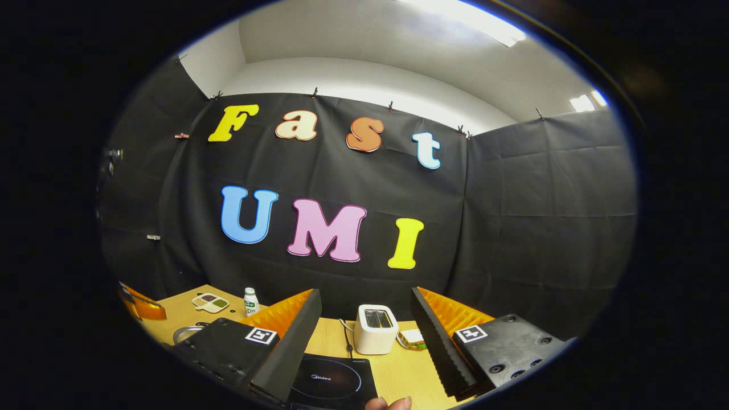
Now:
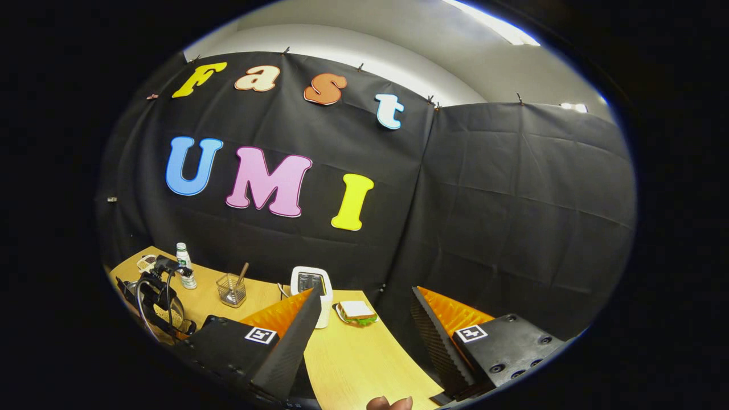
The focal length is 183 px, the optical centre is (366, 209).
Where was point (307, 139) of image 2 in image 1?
[358, 188]
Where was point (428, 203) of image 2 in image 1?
[475, 235]
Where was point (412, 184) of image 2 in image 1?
[459, 219]
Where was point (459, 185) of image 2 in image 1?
[502, 215]
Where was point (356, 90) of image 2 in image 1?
[393, 132]
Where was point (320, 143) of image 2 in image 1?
[370, 191]
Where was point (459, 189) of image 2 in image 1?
[502, 218]
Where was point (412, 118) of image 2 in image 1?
[448, 153]
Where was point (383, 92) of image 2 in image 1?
[418, 131]
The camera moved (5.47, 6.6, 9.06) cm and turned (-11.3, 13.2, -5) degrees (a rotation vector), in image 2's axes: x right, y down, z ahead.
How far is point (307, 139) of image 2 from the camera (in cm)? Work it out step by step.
Same point in image 1: (358, 188)
Lens distortion: too large to triangulate
Depth ≈ 85.5 cm
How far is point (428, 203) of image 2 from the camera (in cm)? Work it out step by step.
Same point in image 1: (475, 235)
Lens distortion: too large to triangulate
Depth ≈ 109.1 cm
